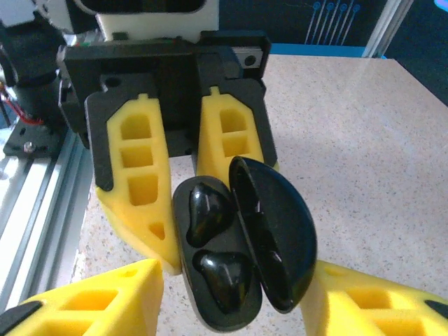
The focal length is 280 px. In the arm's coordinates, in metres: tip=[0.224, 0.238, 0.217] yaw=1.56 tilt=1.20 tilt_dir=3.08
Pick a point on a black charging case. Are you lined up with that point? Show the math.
Black charging case: at (246, 236)
Where the gripper would land if it went straight down: (229, 272)
Gap right in the picture ≈ 0.004 m
Gap up in the picture ≈ 0.006 m
Picture right, in the arm's axes = (cos(yaw), sin(yaw)) = (cos(1.56), sin(1.56)) = (0.011, 1.000)
Picture up, in the arm's axes = (-sin(yaw), cos(yaw)) = (-1.000, 0.011)
Move = gap right × picture right + gap up × picture up = 0.004 × (0.011, 1.000) + 0.006 × (-1.000, 0.011) = (-0.006, 0.004) m
New position = tip + move = (0.224, 0.238) + (-0.006, 0.004) = (0.218, 0.242) m
Length of the move = √((-0.006)² + 0.004²) = 0.007 m
Lined up (within 0.02 m)? 0.007 < 0.02, so yes
